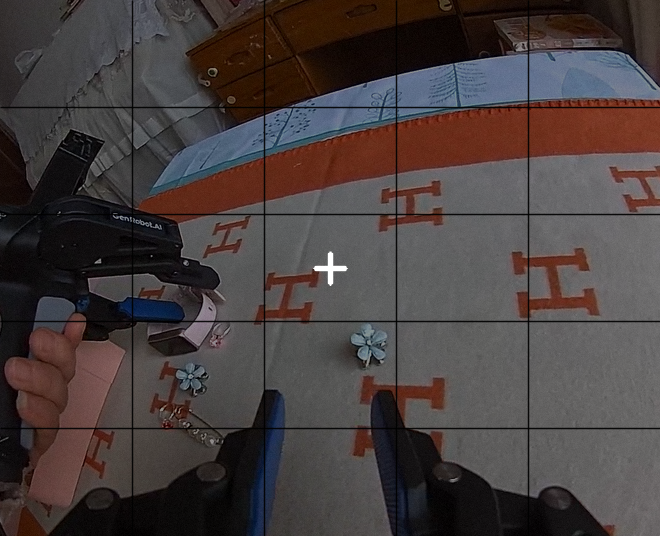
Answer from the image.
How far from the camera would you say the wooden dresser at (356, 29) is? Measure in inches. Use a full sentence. In this image, the depth of the wooden dresser at (356, 29) is roughly 34.8 inches.
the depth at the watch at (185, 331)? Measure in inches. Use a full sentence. The estimated depth of the watch at (185, 331) from the camera is 10.0 inches.
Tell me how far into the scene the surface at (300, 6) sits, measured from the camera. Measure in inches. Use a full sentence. The camera sees the surface at (300, 6) at a depth of 33.9 inches.
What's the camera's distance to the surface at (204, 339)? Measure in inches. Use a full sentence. The surface at (204, 339) lies at roughly 10.7 inches from the camera.
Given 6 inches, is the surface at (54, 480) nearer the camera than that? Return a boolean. false
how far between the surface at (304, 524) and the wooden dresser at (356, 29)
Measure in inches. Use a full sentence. The actual distance between the surface at (304, 524) and the wooden dresser at (356, 29) is close to 42.5 inches.
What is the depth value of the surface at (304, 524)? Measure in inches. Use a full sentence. The distance between the lens and the surface at (304, 524) is 6.2 inches.
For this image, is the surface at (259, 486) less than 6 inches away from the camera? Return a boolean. true
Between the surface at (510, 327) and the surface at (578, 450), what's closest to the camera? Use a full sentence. When the surface at (510, 327) and the surface at (578, 450) are compared by distance to the camera, the closer is the surface at (578, 450).
